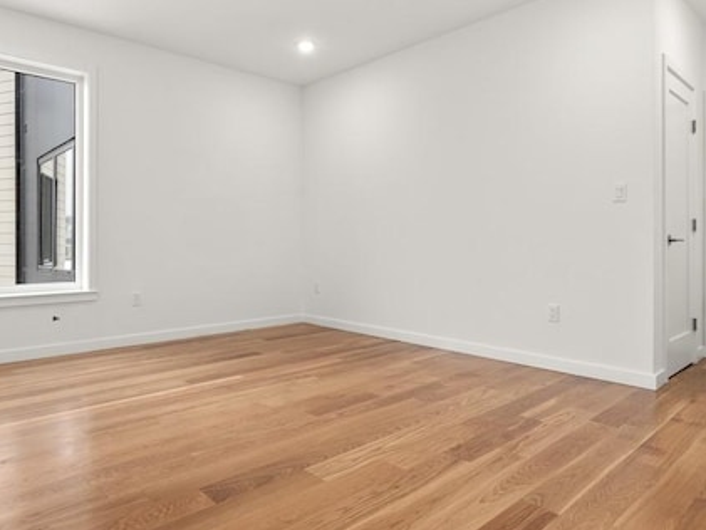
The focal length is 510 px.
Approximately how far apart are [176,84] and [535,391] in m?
3.90

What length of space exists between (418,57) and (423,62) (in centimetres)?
9

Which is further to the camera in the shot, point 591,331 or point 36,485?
point 591,331

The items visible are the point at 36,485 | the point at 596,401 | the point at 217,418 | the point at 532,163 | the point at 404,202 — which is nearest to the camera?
the point at 36,485

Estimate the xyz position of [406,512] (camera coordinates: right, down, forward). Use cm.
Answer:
(17, 84, 183)

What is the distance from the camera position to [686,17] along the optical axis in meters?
3.99

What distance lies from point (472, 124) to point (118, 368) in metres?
3.34

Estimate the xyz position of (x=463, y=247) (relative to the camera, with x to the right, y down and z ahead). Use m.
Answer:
(0.88, -0.16, 4.36)

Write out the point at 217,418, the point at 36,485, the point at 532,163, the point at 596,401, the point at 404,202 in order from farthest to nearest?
the point at 404,202
the point at 532,163
the point at 596,401
the point at 217,418
the point at 36,485

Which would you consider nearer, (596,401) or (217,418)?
(217,418)

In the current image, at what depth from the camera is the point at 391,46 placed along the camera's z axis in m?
4.63

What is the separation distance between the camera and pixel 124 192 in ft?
13.9

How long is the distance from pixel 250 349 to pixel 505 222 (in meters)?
2.30

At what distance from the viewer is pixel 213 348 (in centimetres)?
434

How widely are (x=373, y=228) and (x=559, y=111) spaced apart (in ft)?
6.34

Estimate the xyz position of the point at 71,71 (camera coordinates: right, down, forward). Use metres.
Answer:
(-2.33, -1.60, 3.84)

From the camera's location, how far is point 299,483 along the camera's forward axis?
1984mm

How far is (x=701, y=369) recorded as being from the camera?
4.11 metres

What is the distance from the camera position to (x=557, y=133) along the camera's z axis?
12.5 feet

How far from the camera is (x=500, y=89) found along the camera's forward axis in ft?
13.4

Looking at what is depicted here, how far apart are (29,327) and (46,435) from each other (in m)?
1.80

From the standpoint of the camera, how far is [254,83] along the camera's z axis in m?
5.25

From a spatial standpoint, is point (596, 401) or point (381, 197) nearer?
point (596, 401)
